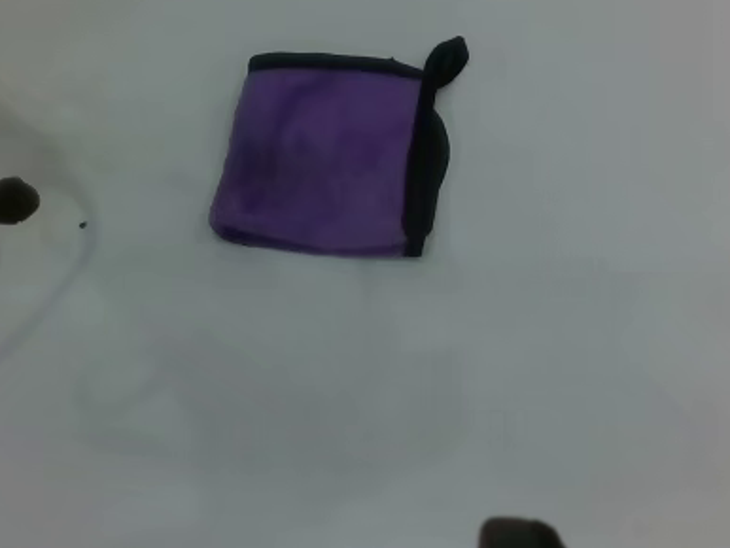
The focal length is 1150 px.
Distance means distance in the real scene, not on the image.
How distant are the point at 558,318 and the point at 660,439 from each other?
0.237ft

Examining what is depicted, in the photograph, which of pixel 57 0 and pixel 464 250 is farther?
pixel 57 0

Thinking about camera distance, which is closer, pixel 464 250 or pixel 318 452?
pixel 318 452

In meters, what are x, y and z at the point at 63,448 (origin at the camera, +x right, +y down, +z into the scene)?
(-0.137, 0.080, 0.516)

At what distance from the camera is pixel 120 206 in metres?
0.589

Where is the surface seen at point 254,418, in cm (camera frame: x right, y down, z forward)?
(-5.0, 6.6, 52.3)

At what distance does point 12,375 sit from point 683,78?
37.9 centimetres

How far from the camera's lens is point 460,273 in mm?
565

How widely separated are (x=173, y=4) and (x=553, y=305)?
28.7 centimetres

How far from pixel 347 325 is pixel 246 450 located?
0.079 metres

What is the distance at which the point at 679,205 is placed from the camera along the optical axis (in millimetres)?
585

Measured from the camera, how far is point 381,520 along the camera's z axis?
0.497 metres

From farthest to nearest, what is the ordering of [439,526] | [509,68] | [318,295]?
[509,68] → [318,295] → [439,526]

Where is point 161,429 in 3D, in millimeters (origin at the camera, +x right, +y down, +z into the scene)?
(-93, 72, 521)

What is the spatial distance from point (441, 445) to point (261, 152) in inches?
7.23

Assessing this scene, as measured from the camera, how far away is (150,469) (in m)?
0.510

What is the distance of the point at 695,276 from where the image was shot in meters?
0.562

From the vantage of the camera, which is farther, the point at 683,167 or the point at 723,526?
the point at 683,167

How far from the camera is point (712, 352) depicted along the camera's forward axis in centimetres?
54.0

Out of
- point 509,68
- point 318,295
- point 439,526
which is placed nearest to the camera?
point 439,526

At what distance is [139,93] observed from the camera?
630 millimetres

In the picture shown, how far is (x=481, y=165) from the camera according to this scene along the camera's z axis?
1.968ft

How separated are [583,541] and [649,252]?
152mm
